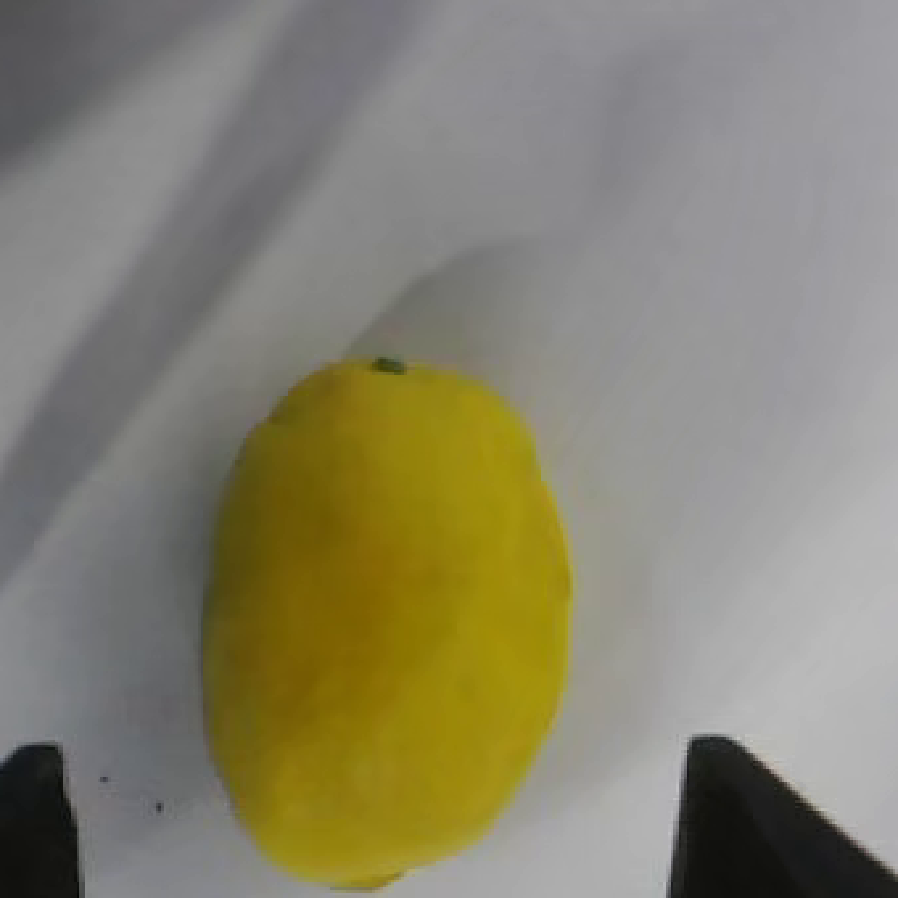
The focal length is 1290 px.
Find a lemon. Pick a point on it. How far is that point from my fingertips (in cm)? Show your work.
Where the fingertips would meet: pixel (365, 831), depth ~ 12.1 cm
Lemon: pixel (386, 621), depth ~ 16.2 cm
Ahead = object depth - fingertip depth = 16.2 - 12.1 = 4.1 cm
Right of the fingertips ~ 0.2 cm
Down from the fingertips ~ -1.8 cm
Distance = sqrt(ahead**2 + right**2 + down**2) = sqrt(4.1**2 + 0.2**2 + (-1.8)**2) = 4.5 cm
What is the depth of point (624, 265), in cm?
20.1
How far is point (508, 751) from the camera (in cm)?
17.4
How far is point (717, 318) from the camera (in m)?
0.201
